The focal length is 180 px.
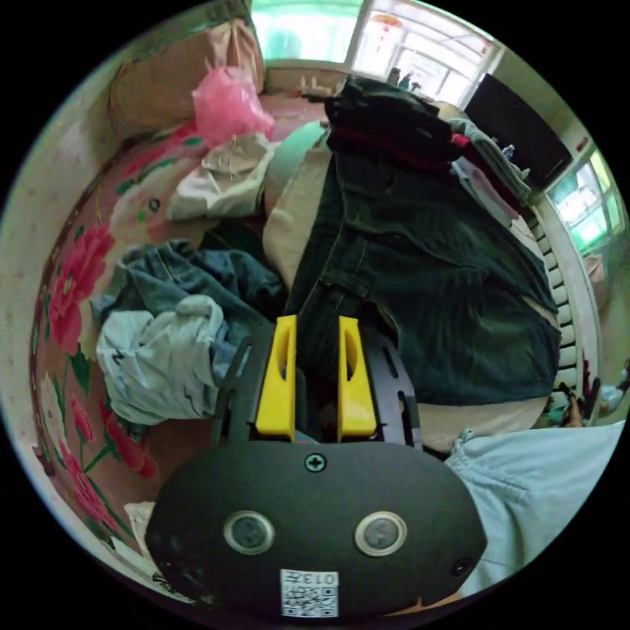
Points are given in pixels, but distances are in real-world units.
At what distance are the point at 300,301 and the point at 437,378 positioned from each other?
0.886ft

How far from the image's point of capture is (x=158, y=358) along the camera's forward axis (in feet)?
0.804

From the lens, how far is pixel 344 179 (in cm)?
35.0

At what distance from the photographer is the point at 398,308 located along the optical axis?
291 mm

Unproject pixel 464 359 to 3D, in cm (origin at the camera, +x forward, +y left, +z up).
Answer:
(28.4, -28.6, -7.5)

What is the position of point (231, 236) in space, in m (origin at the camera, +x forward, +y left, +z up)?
(0.430, 0.228, 0.222)

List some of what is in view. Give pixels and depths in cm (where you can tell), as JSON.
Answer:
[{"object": "dark blue jeans", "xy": [426, 283], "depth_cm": 30.8}, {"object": "pink bag", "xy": [226, 108]}]

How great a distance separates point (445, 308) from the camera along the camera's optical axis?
0.302 meters

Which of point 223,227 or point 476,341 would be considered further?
point 223,227

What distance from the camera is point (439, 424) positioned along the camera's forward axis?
0.273 meters

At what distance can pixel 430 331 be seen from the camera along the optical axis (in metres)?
0.289

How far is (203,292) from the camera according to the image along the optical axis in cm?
29.2

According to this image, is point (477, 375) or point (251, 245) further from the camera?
point (251, 245)

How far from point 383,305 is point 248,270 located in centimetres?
23.2

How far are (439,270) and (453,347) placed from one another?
15.6 cm

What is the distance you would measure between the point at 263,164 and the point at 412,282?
20.43 inches

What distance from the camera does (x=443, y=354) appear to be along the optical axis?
0.282 metres
